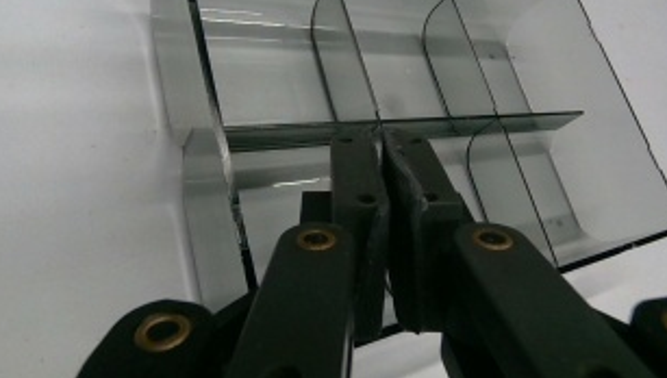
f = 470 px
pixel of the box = (555,122)
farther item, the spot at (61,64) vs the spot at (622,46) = The spot at (622,46)
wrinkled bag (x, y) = Wrinkled bag not found
